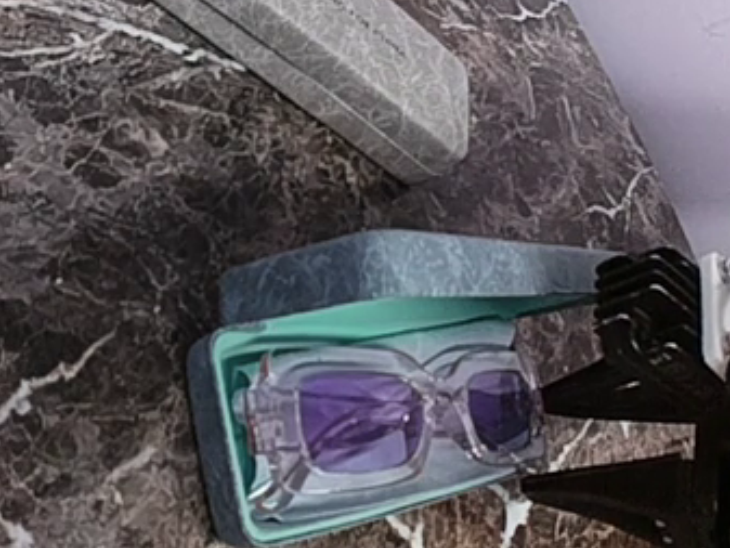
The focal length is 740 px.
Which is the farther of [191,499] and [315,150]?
[315,150]

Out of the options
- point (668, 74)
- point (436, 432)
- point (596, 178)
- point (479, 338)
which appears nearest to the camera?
point (436, 432)

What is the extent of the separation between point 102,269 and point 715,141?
62.4cm

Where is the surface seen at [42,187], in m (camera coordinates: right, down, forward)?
(-0.096, -0.025, 0.206)

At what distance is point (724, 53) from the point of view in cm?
63.5

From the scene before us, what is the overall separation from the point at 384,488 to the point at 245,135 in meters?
0.14

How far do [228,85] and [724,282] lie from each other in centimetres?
19.3

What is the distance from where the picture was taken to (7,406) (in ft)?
0.58

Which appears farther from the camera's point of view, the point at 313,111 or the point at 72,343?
the point at 313,111

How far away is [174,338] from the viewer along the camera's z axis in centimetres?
22.3

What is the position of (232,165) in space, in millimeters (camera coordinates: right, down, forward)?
(-48, -40, 267)

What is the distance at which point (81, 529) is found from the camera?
0.586 ft

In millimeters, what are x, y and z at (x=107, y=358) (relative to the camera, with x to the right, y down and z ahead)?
(-73, 25, 203)

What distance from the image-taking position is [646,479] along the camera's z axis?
0.25 m

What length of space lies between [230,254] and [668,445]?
339 mm

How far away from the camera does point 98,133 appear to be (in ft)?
0.75

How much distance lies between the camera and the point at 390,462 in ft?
0.76

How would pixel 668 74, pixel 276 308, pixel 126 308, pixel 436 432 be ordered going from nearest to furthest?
pixel 276 308
pixel 126 308
pixel 436 432
pixel 668 74

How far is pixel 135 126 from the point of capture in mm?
239

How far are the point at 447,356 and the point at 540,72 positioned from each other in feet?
1.08

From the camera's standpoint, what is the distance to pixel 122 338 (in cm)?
20.9

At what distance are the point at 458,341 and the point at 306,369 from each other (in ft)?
0.23
